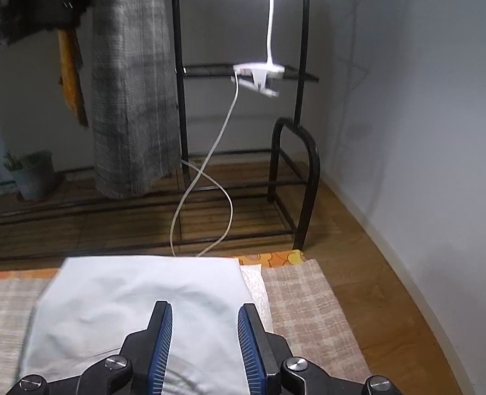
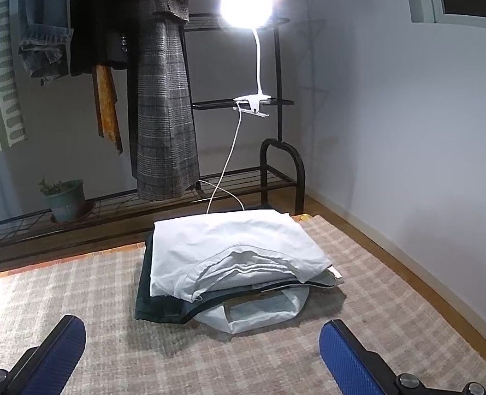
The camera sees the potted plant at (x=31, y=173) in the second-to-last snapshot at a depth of 658 mm.
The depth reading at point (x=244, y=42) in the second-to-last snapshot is 1145 mm.
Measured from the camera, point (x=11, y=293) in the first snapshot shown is 320 mm away.
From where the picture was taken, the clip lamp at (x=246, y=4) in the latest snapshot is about 610 mm away.
